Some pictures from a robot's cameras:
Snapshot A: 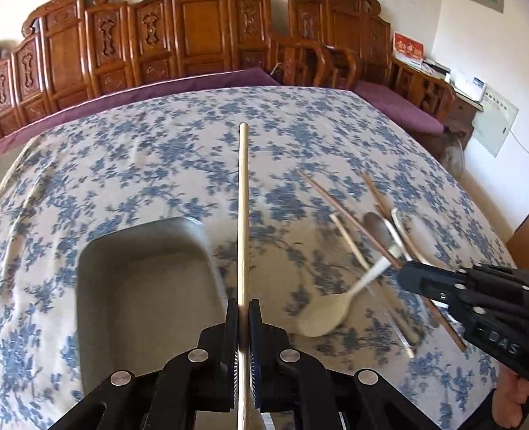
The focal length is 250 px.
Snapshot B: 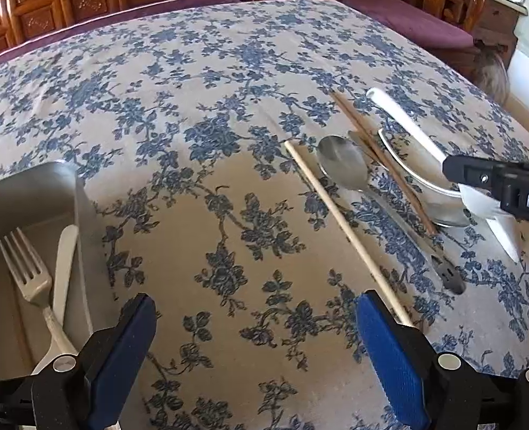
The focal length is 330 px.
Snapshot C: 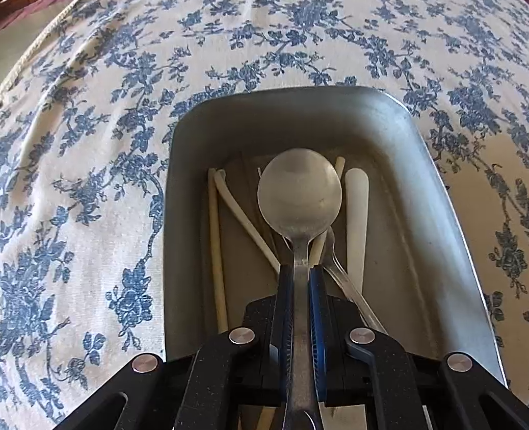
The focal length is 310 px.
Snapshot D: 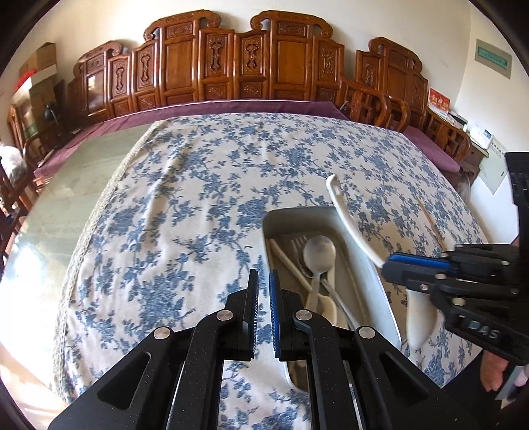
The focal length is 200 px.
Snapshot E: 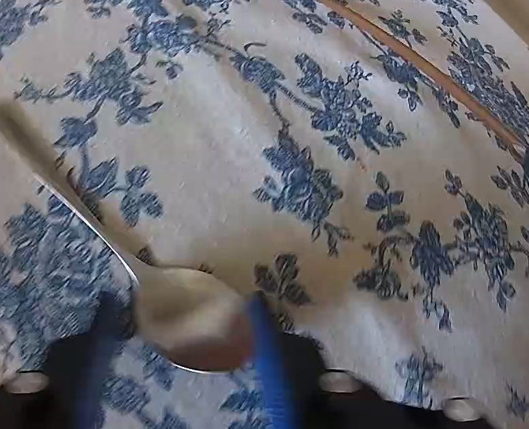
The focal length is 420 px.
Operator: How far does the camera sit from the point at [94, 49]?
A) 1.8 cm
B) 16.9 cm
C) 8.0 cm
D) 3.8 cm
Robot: B) 16.9 cm
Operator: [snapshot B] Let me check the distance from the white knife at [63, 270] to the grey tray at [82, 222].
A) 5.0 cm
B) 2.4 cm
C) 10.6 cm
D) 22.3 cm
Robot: A) 5.0 cm
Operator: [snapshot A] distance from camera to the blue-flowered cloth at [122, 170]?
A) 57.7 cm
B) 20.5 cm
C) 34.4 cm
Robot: C) 34.4 cm
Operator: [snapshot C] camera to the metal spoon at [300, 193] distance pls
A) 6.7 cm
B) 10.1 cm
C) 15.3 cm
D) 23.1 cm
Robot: C) 15.3 cm
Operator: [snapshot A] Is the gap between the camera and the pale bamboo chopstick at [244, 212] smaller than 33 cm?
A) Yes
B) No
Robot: A) Yes
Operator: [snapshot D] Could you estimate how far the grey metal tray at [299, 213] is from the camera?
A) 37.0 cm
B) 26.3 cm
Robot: B) 26.3 cm
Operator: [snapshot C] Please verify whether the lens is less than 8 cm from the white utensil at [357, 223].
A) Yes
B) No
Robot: B) No
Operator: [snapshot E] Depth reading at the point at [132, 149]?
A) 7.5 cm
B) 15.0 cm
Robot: B) 15.0 cm
